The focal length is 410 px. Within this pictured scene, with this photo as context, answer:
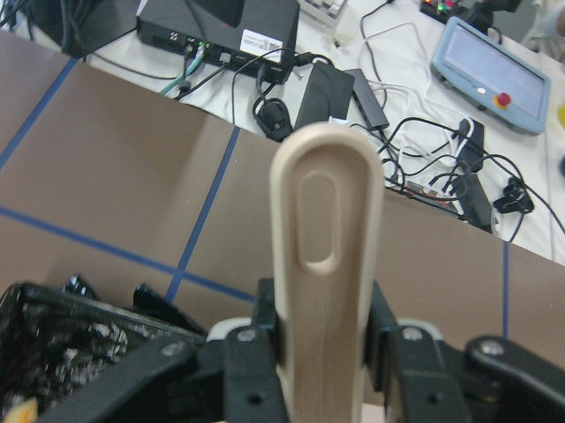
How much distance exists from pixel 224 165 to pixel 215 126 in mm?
73

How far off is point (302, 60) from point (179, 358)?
0.767m

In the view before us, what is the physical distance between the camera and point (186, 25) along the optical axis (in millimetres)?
690

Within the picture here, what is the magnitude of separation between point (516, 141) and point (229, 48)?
0.663 metres

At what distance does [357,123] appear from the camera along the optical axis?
2.532 ft

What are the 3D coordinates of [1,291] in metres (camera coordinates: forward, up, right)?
(0.438, -0.087, -0.307)

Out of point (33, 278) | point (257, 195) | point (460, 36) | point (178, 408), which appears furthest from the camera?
point (460, 36)

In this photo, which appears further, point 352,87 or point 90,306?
point 352,87

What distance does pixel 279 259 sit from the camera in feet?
0.418

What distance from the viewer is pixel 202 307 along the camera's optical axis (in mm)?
493

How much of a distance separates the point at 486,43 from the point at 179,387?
115.4 centimetres

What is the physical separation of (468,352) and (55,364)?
425 millimetres

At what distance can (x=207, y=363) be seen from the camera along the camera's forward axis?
0.347ft

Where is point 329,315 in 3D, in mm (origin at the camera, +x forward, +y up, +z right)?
(142, -36, 15)

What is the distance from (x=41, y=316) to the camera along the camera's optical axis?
40.5 centimetres

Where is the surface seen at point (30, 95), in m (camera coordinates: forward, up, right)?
(0.547, 0.155, -0.344)

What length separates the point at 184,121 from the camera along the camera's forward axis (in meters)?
0.615

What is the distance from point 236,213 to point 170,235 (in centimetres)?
9.4

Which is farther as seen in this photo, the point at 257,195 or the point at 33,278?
the point at 257,195

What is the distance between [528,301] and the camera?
676mm

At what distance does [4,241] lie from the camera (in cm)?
45.8

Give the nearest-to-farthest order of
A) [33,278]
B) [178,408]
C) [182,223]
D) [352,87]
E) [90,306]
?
[178,408]
[90,306]
[33,278]
[182,223]
[352,87]

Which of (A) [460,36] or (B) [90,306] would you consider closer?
(B) [90,306]
